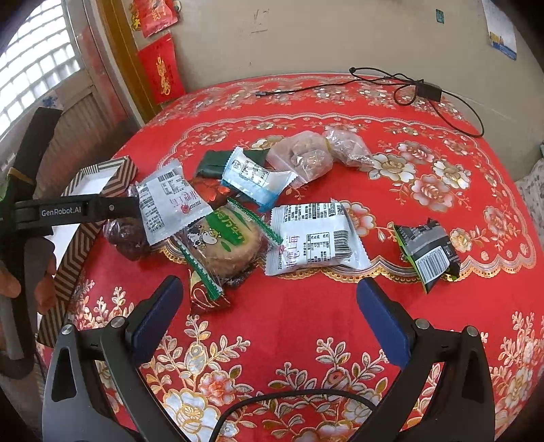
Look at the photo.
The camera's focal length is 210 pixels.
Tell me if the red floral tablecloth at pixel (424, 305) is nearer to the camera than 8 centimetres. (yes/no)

no

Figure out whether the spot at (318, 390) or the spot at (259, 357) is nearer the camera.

spot at (318, 390)

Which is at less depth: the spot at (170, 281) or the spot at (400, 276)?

spot at (170, 281)

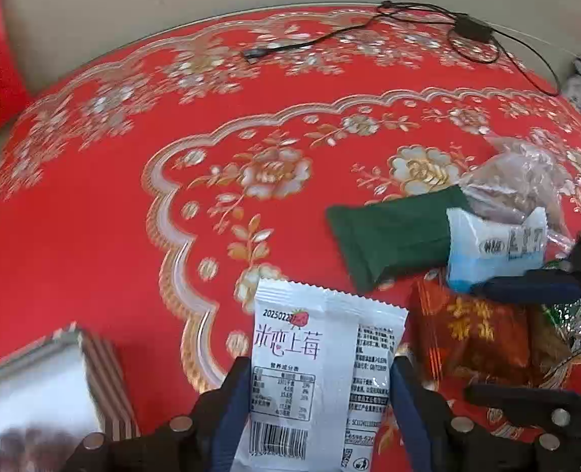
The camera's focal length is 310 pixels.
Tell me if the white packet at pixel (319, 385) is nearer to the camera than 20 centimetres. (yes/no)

yes

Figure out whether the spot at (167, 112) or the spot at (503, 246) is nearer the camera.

spot at (503, 246)

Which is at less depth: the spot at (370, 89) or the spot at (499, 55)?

spot at (370, 89)

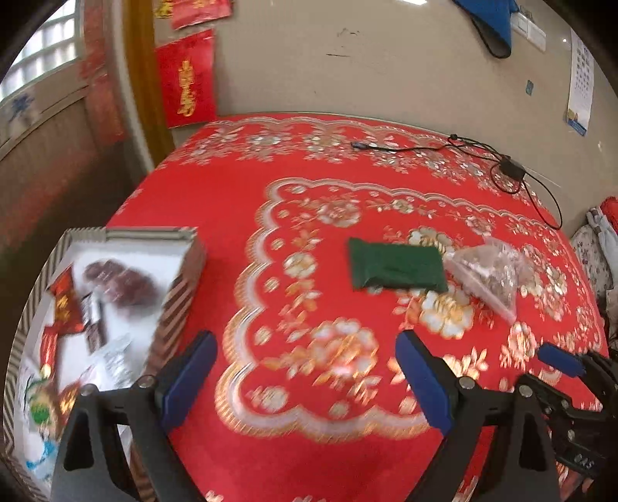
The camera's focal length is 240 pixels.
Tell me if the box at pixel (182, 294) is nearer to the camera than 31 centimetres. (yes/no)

yes

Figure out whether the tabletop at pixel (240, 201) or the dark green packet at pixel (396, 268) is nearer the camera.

dark green packet

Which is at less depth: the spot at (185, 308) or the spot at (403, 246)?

spot at (185, 308)

